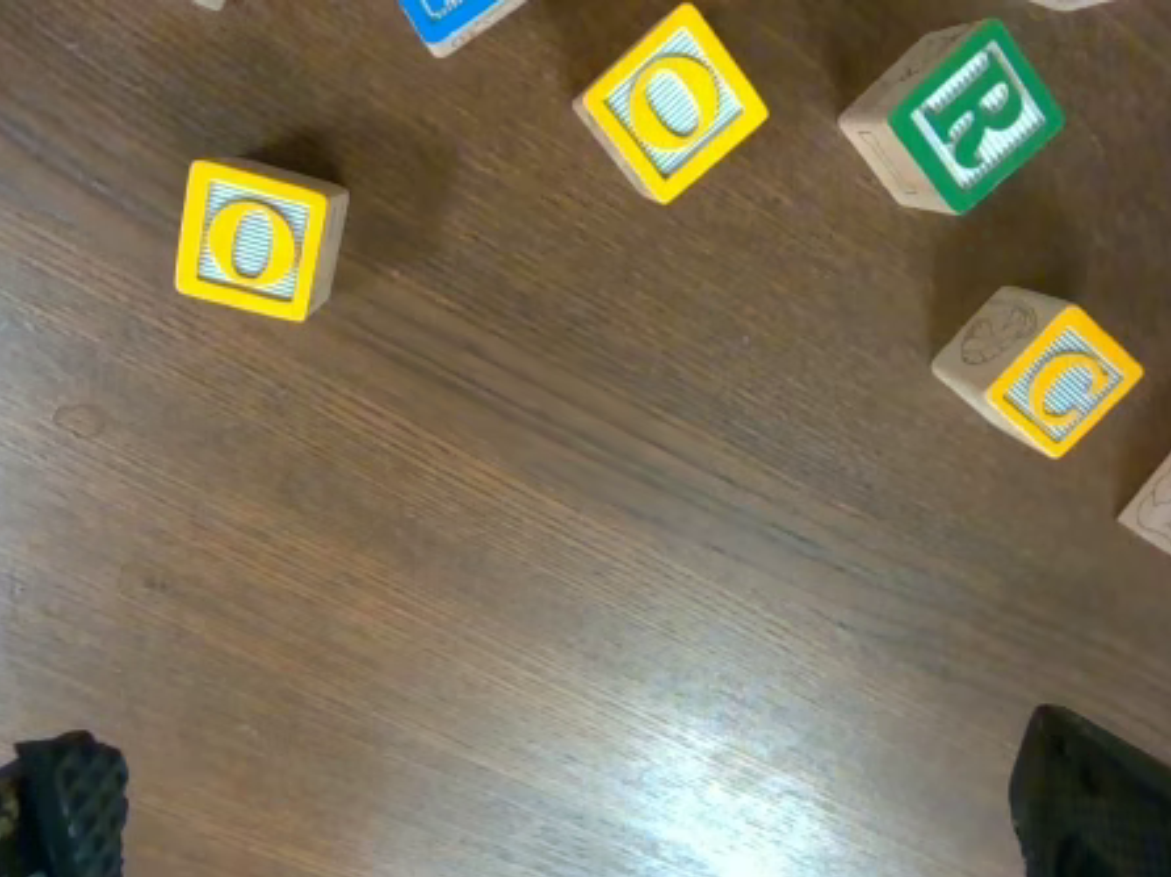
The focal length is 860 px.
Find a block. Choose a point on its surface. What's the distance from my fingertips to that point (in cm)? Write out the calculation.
Where the fingertips would meet: at (532, 776), depth ≈ 9.5 cm
Block: at (673, 108), depth ≈ 18.4 cm
Ahead = object depth - fingertip depth = 18.4 - 9.5 = 8.9 cm
Right of the fingertips ≈ 3.0 cm
Down from the fingertips ≈ -11.3 cm
Distance = √(ahead² + right² + down²) = √(8.9² + 3.0² + (-11.3)²) = 14.7 cm
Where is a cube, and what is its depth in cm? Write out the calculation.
Pixel: (263, 219)
Edge pixels: (243, 307), (274, 169)
Apparent span = √((274 - 243)² + (307 - 169)²) = 141 px
True span ≈ 3.2 cm
Distance from the camera = focal length · true span / apparent span = 860 · 3.2 / 141 = 19.5 cm
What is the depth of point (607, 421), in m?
0.241
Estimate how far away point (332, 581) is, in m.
0.256
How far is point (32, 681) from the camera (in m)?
0.265
